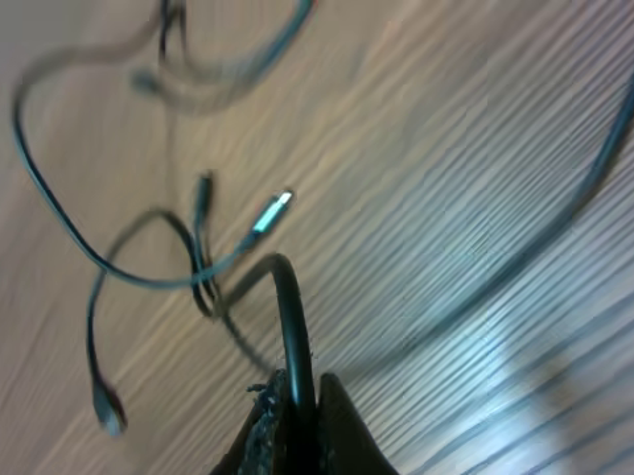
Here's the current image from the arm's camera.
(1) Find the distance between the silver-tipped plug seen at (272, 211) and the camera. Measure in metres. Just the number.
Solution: 0.251
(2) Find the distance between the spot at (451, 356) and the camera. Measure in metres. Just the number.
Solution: 0.175
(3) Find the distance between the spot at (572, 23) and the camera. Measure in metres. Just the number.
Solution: 0.171
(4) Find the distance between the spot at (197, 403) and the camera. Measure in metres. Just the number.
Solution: 0.259
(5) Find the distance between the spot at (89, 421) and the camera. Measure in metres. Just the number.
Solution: 0.327
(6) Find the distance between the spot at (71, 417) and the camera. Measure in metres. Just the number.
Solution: 0.342
